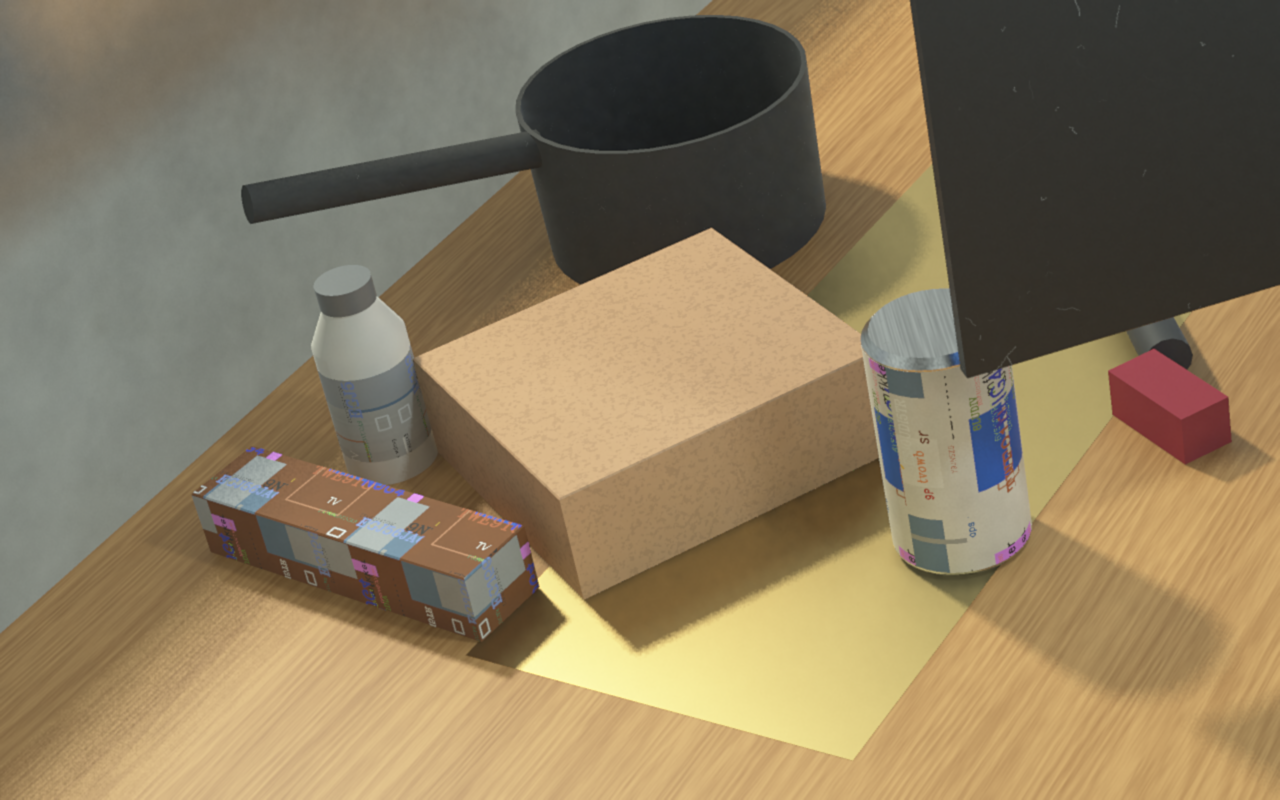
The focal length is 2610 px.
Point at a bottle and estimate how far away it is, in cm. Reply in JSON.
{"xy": [370, 380], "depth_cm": 133.7}
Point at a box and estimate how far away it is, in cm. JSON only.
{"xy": [368, 541], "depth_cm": 126.1}
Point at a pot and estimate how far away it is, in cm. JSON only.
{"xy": [628, 110], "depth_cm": 159.1}
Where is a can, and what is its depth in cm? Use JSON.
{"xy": [944, 442], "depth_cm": 117.2}
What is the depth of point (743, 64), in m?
1.565
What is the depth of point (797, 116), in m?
1.467
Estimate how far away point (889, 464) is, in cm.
119.8
